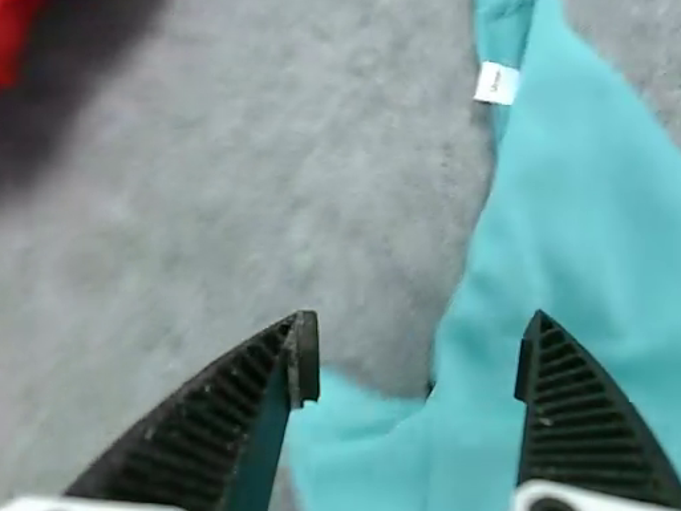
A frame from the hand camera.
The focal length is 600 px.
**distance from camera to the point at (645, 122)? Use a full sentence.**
Measured from the camera, the point at (645, 122) is 22.5 centimetres away.

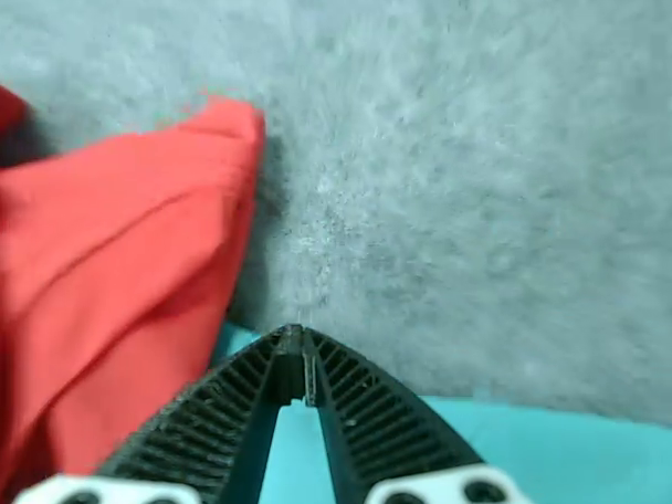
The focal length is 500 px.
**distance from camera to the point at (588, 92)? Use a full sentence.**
Measured from the camera, the point at (588, 92) is 14.8 centimetres away.

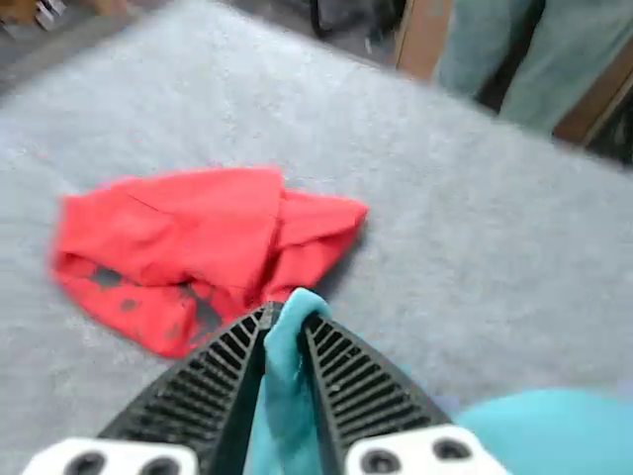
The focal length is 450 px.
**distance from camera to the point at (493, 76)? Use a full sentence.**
Measured from the camera, the point at (493, 76) is 90.1 centimetres away.

